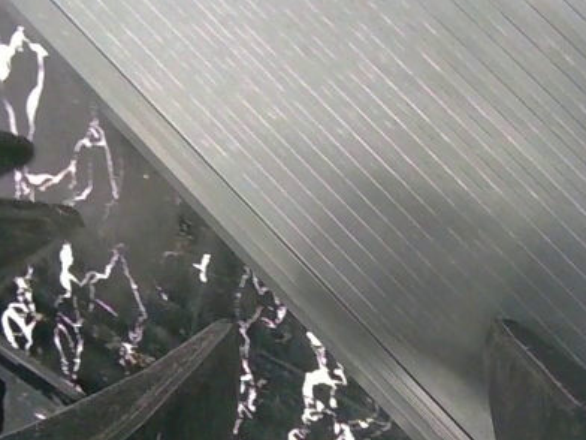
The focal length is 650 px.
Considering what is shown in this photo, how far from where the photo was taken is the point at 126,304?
0.38m

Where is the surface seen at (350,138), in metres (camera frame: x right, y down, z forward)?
(0.015, -0.020, 0.165)

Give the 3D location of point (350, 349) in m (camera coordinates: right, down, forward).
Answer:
(0.016, 0.036, 0.179)

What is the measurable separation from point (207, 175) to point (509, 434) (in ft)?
0.36

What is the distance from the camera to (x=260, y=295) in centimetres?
32.3

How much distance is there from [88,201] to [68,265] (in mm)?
49

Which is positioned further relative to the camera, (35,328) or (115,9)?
(35,328)

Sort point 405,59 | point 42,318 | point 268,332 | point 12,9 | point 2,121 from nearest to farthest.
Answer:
point 405,59, point 12,9, point 268,332, point 2,121, point 42,318

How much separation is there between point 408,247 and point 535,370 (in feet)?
0.22

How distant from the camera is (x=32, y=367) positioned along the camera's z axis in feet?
1.47

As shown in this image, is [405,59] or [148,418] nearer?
[148,418]

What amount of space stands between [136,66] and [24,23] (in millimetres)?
45

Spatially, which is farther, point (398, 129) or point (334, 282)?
point (334, 282)

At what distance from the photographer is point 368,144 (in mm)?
162

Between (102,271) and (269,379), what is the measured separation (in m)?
0.12

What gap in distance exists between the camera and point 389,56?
154 mm

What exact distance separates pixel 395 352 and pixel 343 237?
34mm

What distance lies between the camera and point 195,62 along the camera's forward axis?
0.18m

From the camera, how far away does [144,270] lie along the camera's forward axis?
1.190 ft

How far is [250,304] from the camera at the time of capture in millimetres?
329

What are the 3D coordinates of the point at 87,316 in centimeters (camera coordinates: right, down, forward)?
(-12.0, 5.8, 39.9)

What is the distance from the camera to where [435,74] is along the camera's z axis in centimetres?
14.8

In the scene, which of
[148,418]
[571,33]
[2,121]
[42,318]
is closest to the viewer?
[148,418]
